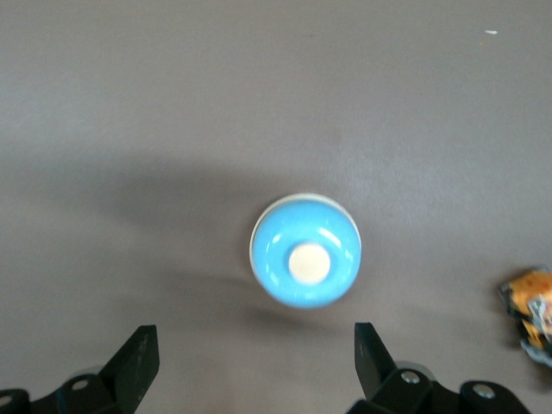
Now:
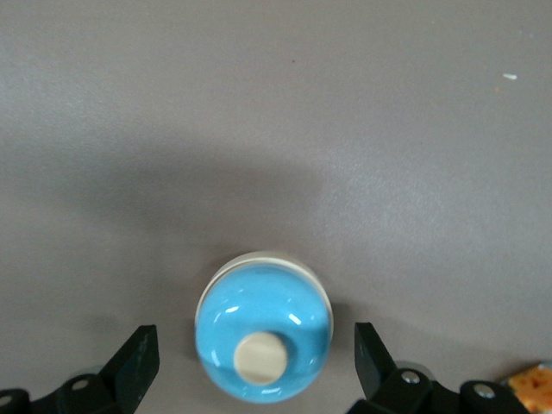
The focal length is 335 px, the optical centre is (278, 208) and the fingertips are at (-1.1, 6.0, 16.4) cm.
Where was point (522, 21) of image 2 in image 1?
out of view
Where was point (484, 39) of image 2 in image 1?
[467, 3]
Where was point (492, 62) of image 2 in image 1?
[475, 21]
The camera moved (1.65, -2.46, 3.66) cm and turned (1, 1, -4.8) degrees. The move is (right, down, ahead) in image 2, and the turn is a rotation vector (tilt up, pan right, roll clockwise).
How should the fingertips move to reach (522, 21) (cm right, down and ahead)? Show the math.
In image 1: out of view, so can't triangulate
Depth ≈ 15.6 cm
Right of the camera ≈ 11.5 cm
Down from the camera ≈ -8.8 cm
From the fingertips = (right, down, depth) - fingertips = (11.5, -8.8, 15.6) - (-1.1, 6.0, 16.4) = (12.6, -14.8, -0.8) cm
Between the fingers? no
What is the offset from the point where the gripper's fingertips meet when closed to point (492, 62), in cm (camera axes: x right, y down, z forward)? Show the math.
In image 1: (475, 21)
Lens distortion: small, but there's too little parallax to triangulate reliably
Depth ≈ 15.7 cm
Right of the camera ≈ 10.2 cm
Down from the camera ≈ -6.9 cm
From the fingertips = (right, down, depth) - fingertips = (10.2, -6.9, 15.7) - (-1.1, 6.0, 16.4) = (11.3, -12.9, -0.7) cm
Between the fingers? no
